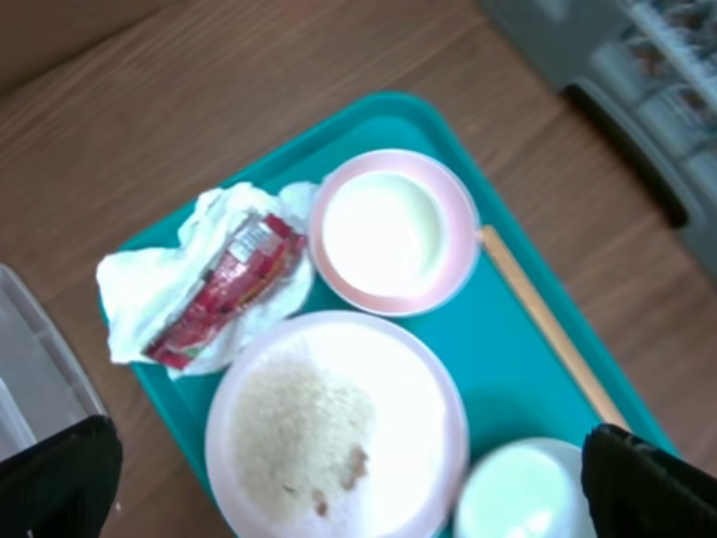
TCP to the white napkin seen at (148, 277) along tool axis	24.4 centimetres
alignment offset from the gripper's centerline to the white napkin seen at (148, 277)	15.1 centimetres left / 8.7 centimetres down
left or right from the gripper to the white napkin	Left
